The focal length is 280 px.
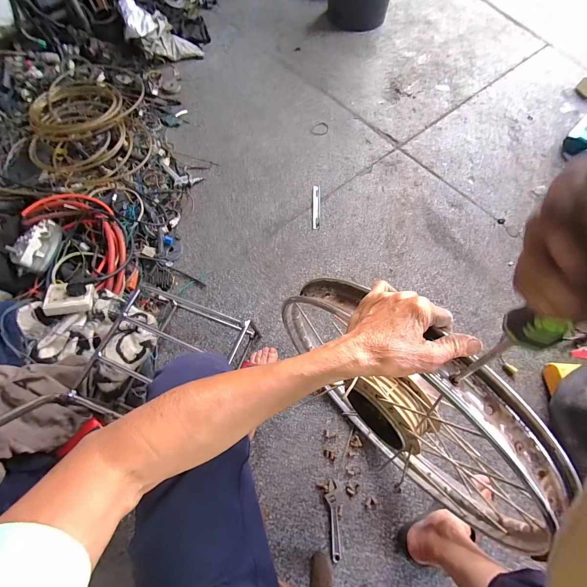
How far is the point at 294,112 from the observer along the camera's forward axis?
109.0 cm

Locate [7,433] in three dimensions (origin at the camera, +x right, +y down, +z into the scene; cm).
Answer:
(-53.0, 25.9, 52.3)

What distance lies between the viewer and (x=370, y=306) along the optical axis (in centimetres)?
29.6

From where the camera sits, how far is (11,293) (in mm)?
699

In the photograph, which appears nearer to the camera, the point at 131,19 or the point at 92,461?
the point at 92,461

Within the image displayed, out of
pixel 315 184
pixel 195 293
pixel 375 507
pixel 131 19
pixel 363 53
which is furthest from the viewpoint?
pixel 363 53

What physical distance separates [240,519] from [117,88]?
139.7cm

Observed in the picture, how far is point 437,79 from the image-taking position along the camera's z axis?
3.925 ft

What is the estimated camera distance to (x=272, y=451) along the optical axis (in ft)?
2.162

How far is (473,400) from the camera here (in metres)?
0.269

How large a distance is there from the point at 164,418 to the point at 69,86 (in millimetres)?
1427

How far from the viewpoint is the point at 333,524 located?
1.998 feet

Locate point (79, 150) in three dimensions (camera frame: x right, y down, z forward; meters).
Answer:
(-0.708, -0.471, 0.933)

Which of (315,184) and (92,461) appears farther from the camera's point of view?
(315,184)

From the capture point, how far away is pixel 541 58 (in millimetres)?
1243

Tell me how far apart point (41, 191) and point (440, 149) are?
132.5 cm

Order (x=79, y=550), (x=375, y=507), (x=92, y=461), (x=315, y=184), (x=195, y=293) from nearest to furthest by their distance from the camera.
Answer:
1. (x=79, y=550)
2. (x=92, y=461)
3. (x=375, y=507)
4. (x=195, y=293)
5. (x=315, y=184)

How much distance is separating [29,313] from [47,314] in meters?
0.049

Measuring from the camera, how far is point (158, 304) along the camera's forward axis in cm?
77.3

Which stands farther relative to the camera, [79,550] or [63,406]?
[63,406]

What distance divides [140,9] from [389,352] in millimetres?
1617

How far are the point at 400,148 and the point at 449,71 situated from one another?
552 mm

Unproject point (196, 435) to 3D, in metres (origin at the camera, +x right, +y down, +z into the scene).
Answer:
(-0.074, 0.108, 0.216)
